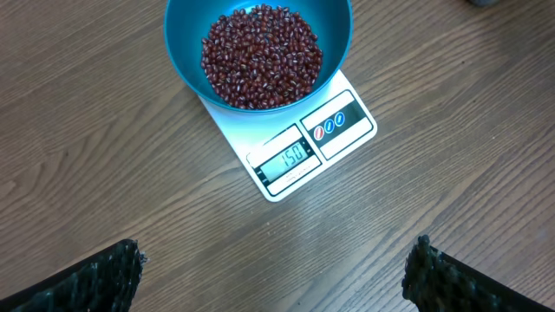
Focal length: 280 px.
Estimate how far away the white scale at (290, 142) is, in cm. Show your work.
True span ≈ 15.0 cm
Edges: (236, 152), (346, 80)
Apparent span = sqrt((346 - 236)^2 + (152 - 80)^2) = 131 px
Distance from the camera = focal length * true span / apparent span = 280 * 15.0 / 131 = 32.1 cm
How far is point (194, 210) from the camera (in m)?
0.325
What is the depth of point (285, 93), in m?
0.279
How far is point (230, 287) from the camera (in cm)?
31.3
